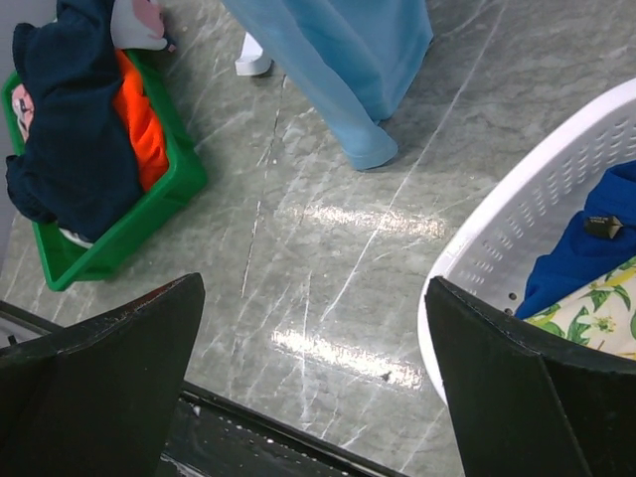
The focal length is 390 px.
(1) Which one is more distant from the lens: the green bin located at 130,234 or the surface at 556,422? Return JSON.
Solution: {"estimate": "green bin located at 130,234"}
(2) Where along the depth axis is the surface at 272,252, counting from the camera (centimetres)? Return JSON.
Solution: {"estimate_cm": 40.5}
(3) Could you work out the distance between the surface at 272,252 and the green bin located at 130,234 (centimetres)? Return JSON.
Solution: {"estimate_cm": 17.9}
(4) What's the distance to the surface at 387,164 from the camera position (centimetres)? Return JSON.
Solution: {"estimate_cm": 36.1}
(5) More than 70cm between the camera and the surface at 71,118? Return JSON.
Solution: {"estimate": false}
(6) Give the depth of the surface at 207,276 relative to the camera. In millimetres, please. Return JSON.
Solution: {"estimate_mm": 440}
